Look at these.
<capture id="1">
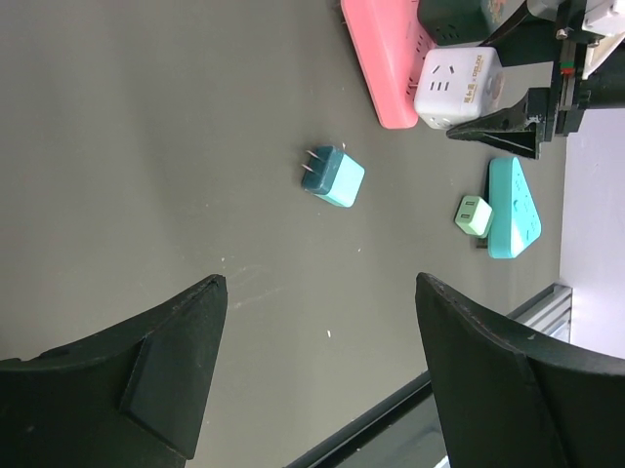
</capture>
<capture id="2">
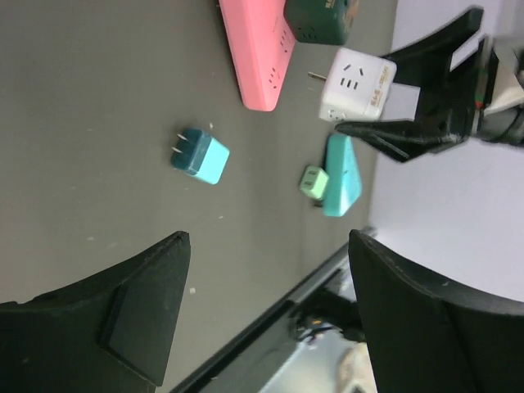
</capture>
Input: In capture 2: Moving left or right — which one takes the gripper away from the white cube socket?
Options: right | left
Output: left
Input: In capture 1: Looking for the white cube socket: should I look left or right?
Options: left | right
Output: right
